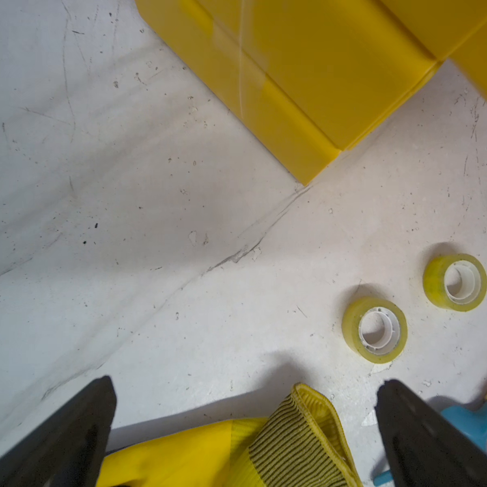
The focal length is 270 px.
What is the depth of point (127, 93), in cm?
24.0
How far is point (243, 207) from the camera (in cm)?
24.0
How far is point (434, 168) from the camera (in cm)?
26.2
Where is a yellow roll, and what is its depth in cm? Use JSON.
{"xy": [378, 342], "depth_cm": 23.3}
